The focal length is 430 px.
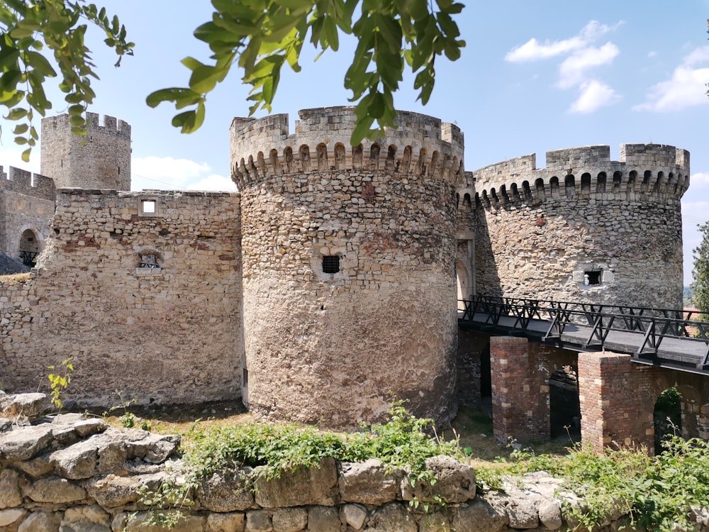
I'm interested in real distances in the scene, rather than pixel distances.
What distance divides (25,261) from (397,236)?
63.4ft

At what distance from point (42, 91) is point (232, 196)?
9.43 meters

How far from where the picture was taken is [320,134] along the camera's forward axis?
970 centimetres

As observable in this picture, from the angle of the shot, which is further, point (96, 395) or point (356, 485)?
point (96, 395)

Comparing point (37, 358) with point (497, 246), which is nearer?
point (37, 358)

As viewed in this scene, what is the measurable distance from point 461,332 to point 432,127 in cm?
761

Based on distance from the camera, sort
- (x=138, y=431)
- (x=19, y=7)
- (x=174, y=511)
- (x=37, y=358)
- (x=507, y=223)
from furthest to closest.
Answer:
(x=507, y=223), (x=37, y=358), (x=138, y=431), (x=174, y=511), (x=19, y=7)

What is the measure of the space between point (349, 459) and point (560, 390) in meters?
12.4

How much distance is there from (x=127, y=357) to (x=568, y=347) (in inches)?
445

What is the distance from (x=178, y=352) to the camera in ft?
38.0

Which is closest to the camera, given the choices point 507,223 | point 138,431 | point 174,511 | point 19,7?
point 19,7

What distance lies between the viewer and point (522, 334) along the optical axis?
12148mm

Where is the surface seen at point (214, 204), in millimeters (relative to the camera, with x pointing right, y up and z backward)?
(-3813, 1670, -11703)

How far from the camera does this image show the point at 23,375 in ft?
35.6

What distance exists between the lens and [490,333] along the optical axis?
13.5 meters

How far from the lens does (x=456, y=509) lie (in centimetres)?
417

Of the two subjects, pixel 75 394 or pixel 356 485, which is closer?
pixel 356 485

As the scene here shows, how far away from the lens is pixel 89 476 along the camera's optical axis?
4.19 m

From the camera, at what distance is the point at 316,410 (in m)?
9.70

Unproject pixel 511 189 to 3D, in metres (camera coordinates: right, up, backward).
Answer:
(5.92, 2.87, -16.19)

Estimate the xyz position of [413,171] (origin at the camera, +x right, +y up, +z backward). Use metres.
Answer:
(1.42, 2.28, -10.34)

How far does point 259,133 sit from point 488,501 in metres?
8.98

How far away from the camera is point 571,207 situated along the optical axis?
49.0 feet
